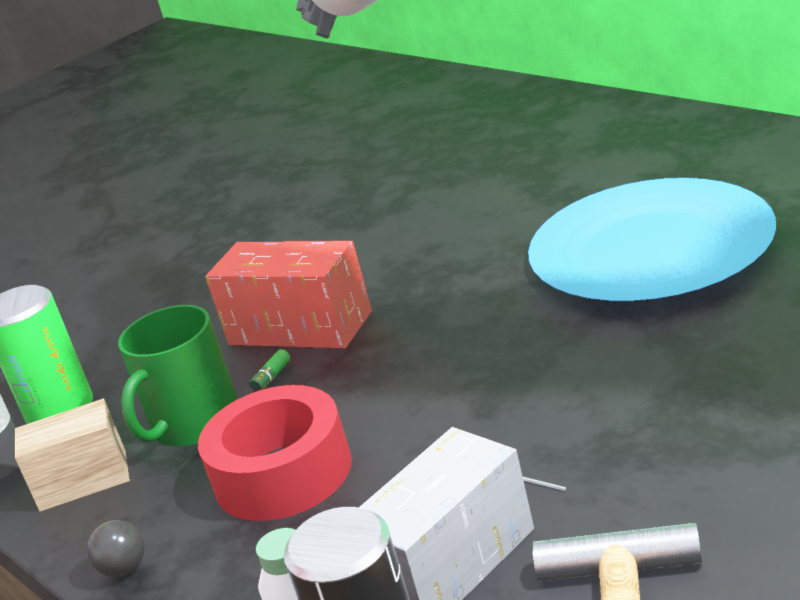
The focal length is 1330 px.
The camera is separated from the box near column 454, row 514 by 34.8 inches.
As far as I can tell, the mug near column 174, row 375 is 44.0 inches from the camera.
The camera sees the battery near column 269, row 370 at a depth of 47.5 inches.
The battery near column 269, row 370 lies at a distance from the hammer near column 617, row 557 of about 17.1 inches.
In this photo, of the hammer near column 617, row 557 and pixel column 587, row 271, the one closer to the camera is the hammer near column 617, row 557.
The distance from the camera to pixel column 636, row 578 is 34.1 inches.
